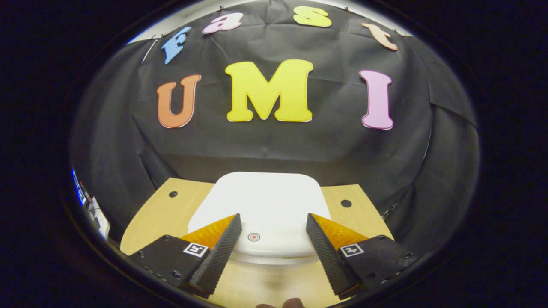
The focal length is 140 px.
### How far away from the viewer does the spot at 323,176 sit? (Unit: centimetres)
62.1 cm, roughly.

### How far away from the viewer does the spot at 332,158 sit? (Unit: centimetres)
56.7 cm, roughly.

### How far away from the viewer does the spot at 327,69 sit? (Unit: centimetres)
38.1 cm, roughly.

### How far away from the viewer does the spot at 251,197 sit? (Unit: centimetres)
21.0 cm, roughly.

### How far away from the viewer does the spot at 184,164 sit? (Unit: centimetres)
67.7 cm, roughly.

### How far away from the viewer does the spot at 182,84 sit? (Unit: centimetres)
45.1 cm, roughly.

